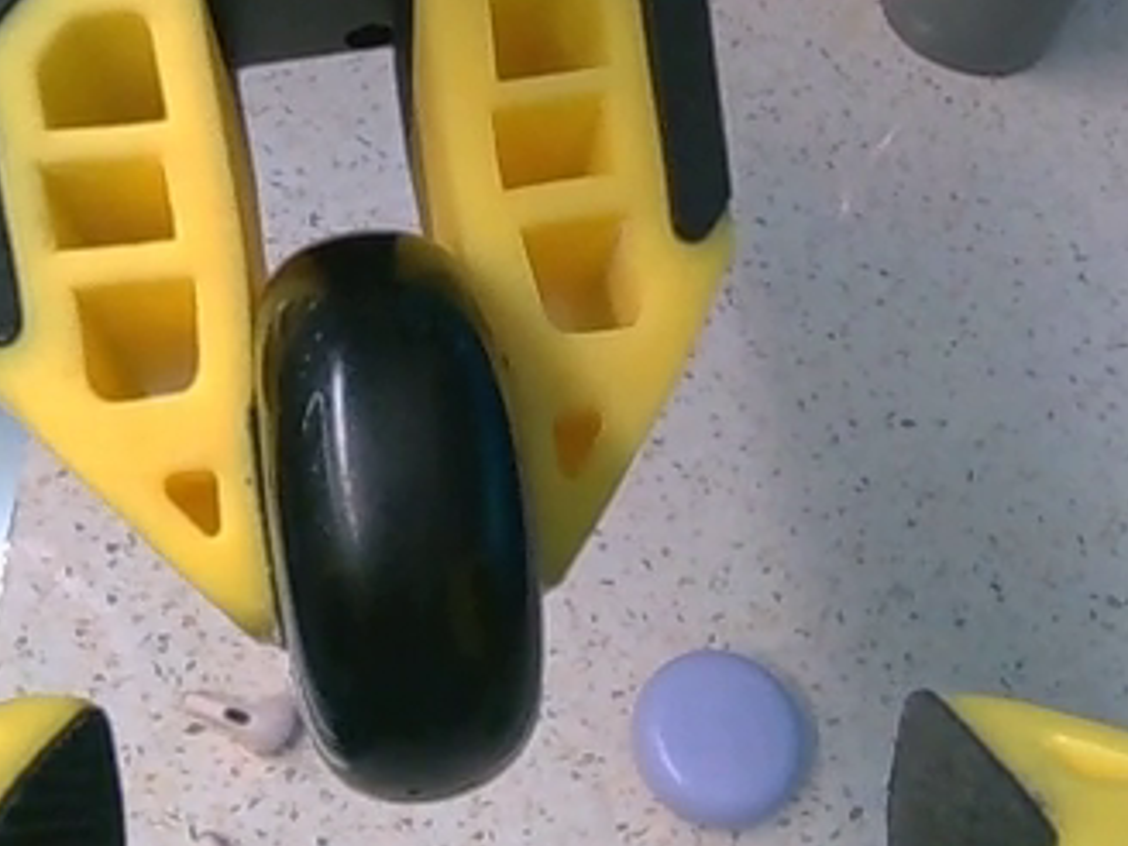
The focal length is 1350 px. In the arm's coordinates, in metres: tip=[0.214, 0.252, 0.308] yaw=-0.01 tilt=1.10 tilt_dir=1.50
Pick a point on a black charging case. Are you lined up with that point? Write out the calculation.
Black charging case: pixel (397, 510)
Where the gripper would land if it went straight down: (492, 800)
Gap right in the picture ≈ -0.008 m
Gap up in the picture ≈ 0.017 m
Picture right, in the arm's axes = (cos(yaw), sin(yaw)) = (cos(-0.01), sin(-0.01)) = (1.000, -0.010)
Picture up, in the arm's axes = (-sin(yaw), cos(yaw)) = (0.010, 1.000)
Move = gap right × picture right + gap up × picture up = -0.008 × (1.000, -0.010) + 0.017 × (0.010, 1.000) = (-0.008, 0.017) m
Target = tip + move = (0.214, 0.252) + (-0.008, 0.017) = (0.206, 0.269) m
Length of the move = √((-0.008)² + 0.017²) = 0.019 m
Lined up (within 0.02 m)? 0.019 < 0.02, so yes
